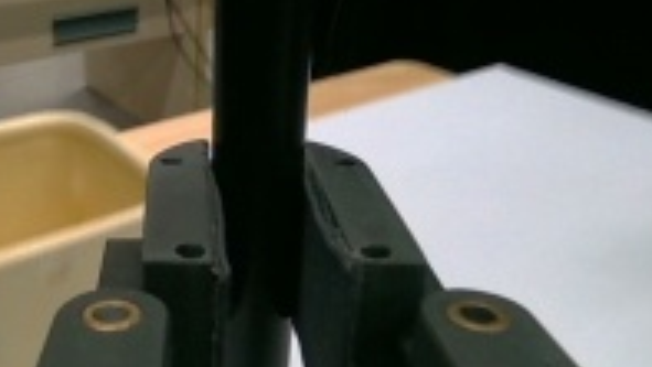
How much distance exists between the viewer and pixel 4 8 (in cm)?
135.9

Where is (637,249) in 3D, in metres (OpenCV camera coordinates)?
(0.165, 0.036, 0.432)

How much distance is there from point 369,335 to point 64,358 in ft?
0.099

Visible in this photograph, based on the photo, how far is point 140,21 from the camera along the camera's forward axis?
161.8 cm

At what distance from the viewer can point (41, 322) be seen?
0.181 m

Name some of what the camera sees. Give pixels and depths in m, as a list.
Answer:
- pen (266, 176): 0.086 m

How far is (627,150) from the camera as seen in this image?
552mm

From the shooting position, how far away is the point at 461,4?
1.609 m

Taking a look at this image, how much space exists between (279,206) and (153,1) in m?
1.632

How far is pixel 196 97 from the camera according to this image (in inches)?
72.27

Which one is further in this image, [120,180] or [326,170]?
[120,180]

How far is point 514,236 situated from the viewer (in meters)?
0.429

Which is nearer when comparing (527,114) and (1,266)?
(1,266)

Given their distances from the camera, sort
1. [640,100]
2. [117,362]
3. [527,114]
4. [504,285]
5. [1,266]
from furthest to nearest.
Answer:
[640,100], [527,114], [504,285], [1,266], [117,362]

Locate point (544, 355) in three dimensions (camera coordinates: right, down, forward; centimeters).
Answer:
(1.8, 1.4, 6.6)

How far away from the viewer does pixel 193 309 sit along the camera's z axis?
0.248 ft

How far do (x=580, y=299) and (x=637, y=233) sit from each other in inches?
3.42

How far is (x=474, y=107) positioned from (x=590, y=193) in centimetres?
14.0
